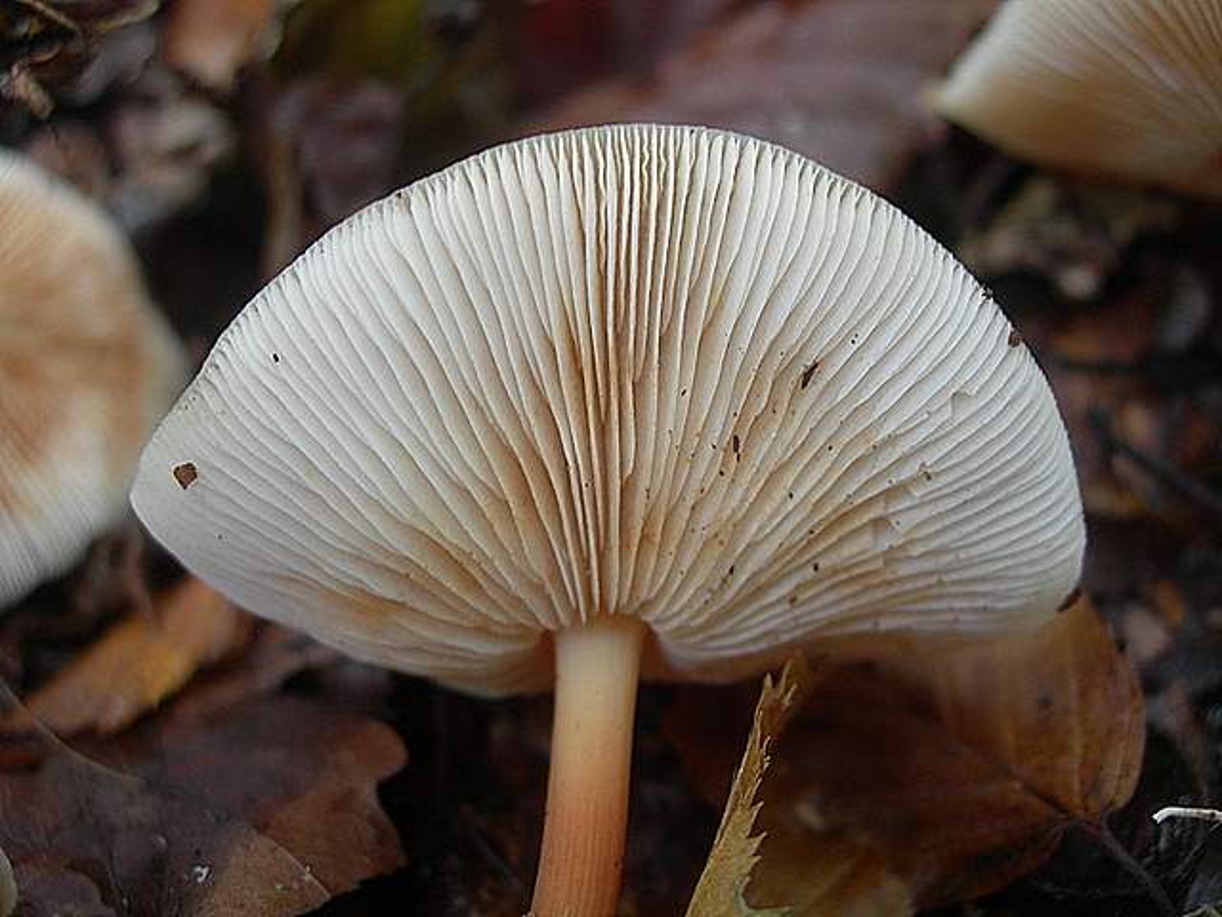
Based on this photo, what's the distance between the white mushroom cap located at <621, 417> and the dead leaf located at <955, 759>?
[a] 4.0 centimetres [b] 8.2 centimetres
a
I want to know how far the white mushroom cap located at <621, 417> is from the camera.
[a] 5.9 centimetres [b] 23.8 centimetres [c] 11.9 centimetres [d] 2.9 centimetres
c
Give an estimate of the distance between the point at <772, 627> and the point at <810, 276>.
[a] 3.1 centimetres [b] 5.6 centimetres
a
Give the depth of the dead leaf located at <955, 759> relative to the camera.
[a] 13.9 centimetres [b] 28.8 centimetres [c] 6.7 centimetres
a
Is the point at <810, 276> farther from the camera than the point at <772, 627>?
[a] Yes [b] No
b
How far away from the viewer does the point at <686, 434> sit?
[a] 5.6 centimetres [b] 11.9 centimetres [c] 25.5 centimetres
b
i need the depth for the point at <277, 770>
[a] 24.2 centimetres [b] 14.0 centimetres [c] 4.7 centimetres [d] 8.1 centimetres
b
